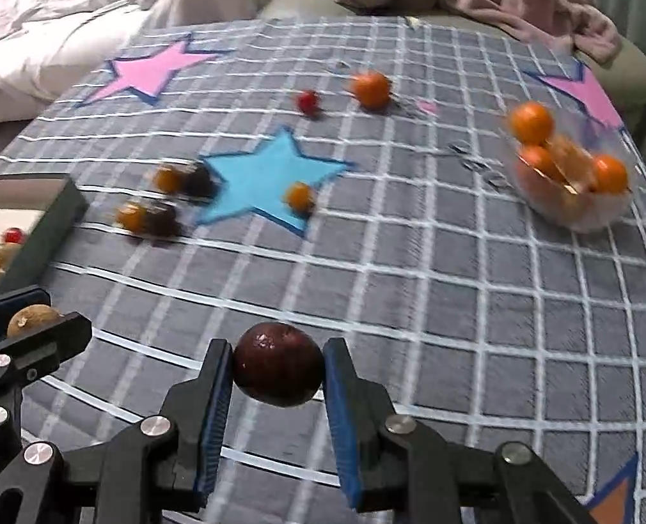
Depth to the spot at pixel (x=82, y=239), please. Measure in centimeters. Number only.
27
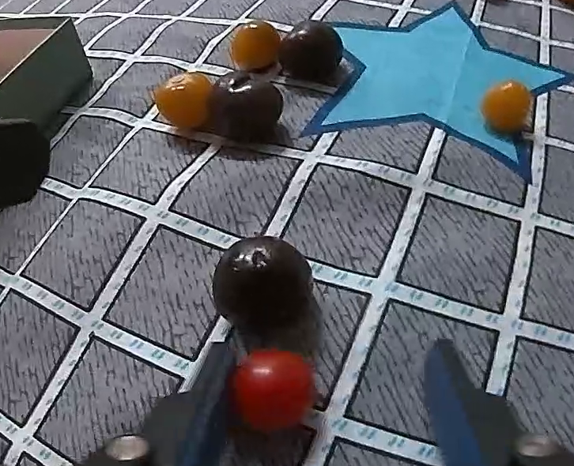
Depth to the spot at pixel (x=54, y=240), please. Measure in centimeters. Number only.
16
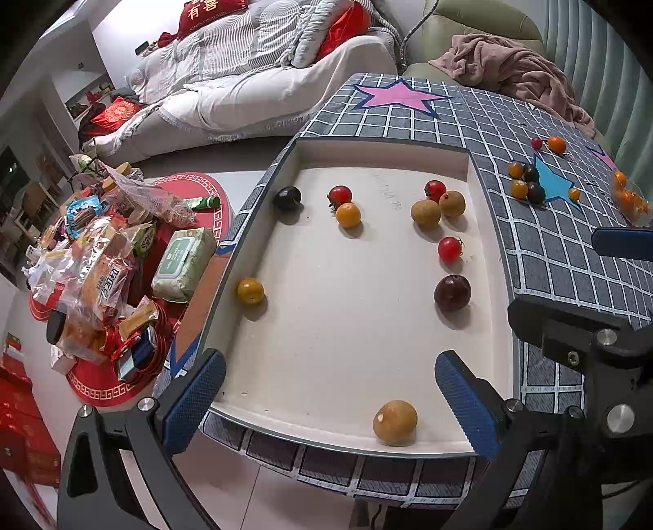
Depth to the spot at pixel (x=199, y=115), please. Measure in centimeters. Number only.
100
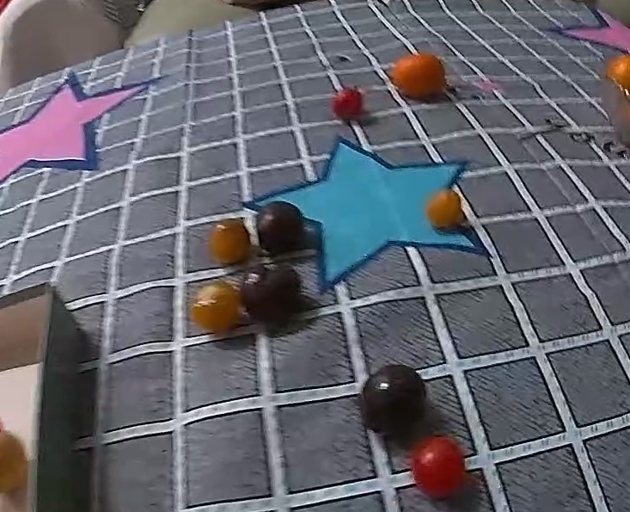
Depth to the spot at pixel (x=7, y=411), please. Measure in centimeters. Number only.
22
